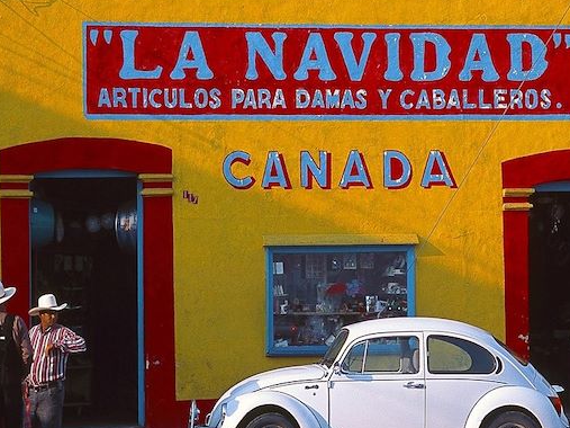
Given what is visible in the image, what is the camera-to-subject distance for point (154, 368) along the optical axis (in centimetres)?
1637

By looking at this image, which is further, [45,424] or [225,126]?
[225,126]

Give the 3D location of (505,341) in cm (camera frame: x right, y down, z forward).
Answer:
(263, 152, 1677)

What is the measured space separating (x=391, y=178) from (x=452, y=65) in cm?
154

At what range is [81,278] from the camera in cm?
1814

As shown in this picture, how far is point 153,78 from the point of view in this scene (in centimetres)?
1652

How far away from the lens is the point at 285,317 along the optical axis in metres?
16.7

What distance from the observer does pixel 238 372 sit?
1652cm

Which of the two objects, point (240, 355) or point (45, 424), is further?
point (240, 355)

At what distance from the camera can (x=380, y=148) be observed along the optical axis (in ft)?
55.0

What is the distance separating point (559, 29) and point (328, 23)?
9.20 ft

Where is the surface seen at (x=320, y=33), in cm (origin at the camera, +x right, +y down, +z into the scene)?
(43, -213, 1674)

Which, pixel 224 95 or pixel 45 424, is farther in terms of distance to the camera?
pixel 224 95

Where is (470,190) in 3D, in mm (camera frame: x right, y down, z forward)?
(2220, -276, 16858)

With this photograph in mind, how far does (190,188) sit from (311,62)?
207 centimetres

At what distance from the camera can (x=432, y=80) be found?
16.9 m

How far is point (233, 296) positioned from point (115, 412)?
2.58 m

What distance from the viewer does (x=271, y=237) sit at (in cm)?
1660

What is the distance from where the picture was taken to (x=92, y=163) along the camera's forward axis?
53.7 ft

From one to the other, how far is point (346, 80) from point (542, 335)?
4.51m

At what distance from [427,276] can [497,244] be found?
928 millimetres
